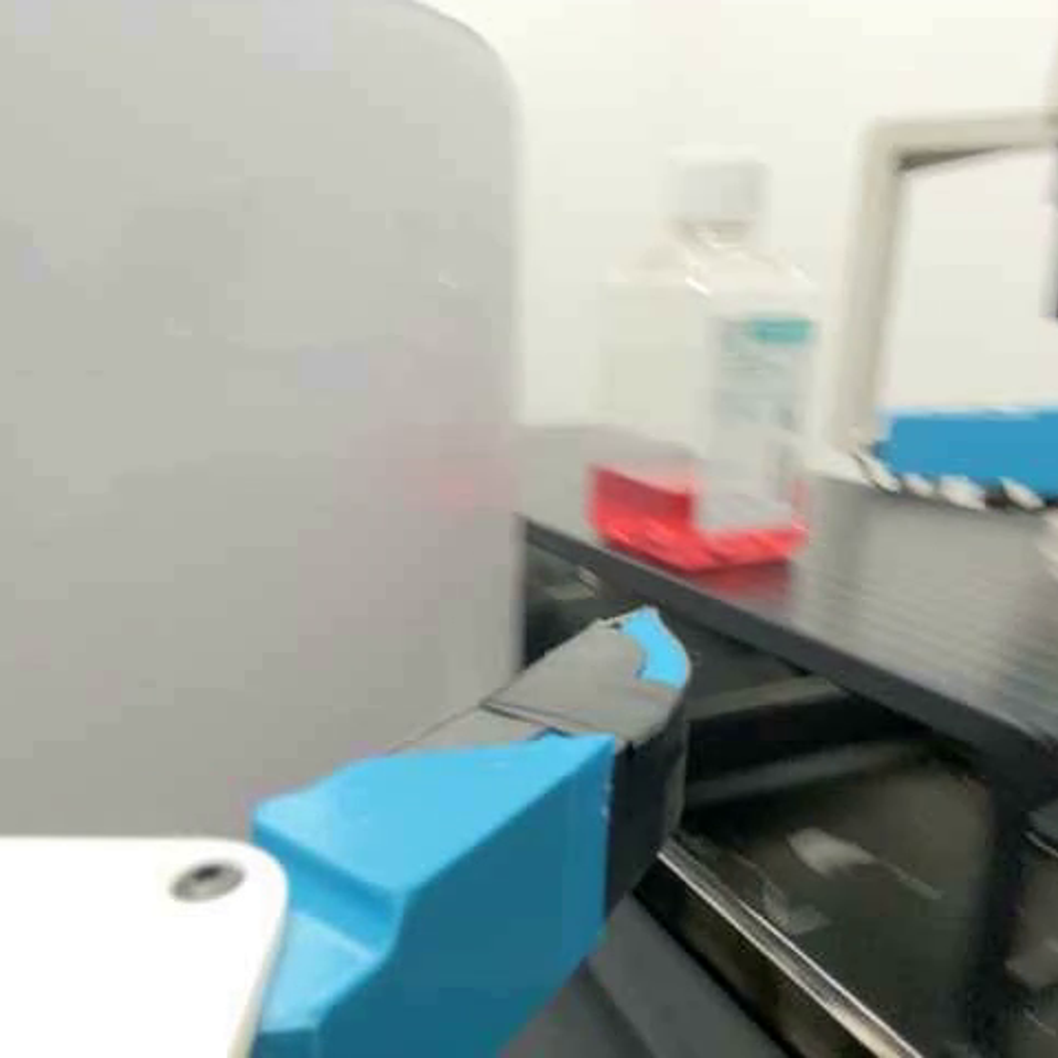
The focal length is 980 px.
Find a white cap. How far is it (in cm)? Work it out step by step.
Pixel: (717, 181)
Endpoints: (671, 185), (765, 185)
Size in pixels = 765 - 671 = 94 px
True size ≈ 3.7 cm
Distance from the camera = focal length × true size / size in pixels = 980 × 3.7 / 94 = 38.6 cm
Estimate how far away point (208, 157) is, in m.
0.305
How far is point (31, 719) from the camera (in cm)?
32.1
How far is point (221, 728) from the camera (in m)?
0.339
